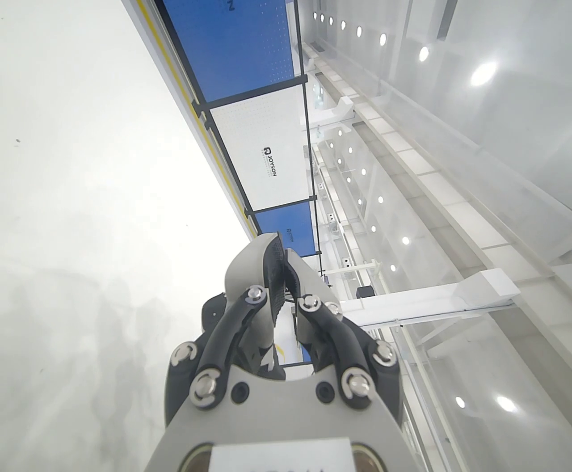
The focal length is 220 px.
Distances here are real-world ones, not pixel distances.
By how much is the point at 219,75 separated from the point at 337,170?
6.560m

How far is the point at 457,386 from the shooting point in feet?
12.661

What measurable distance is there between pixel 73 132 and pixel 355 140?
8.031 meters

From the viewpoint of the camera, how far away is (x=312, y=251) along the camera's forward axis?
3876 millimetres

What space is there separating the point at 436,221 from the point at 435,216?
0.163 m

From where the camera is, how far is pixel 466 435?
3.572 metres

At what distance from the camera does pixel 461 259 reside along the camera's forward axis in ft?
13.425

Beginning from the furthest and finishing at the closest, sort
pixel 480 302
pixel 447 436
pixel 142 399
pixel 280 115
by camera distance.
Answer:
pixel 447 436, pixel 480 302, pixel 280 115, pixel 142 399

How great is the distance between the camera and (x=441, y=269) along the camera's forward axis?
14.199 feet

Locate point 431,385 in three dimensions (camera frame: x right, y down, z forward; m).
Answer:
(3.400, 3.098, 4.514)

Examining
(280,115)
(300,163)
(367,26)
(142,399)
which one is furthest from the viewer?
(367,26)

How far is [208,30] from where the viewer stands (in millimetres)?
1458

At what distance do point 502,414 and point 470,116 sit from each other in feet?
16.834

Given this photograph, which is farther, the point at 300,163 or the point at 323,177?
the point at 323,177

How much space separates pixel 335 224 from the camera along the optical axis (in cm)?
662.9

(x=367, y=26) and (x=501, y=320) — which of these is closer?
(x=501, y=320)

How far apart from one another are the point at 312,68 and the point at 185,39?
9580 millimetres

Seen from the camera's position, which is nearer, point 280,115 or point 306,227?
point 280,115

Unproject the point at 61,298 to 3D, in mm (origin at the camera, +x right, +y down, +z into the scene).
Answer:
(-166, 37, 148)

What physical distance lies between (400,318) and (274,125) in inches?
145.76

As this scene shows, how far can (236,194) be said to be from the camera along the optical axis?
261.2 cm

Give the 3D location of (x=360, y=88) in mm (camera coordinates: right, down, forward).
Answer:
(2708, -5514, 6883)

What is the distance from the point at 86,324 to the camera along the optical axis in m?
0.161
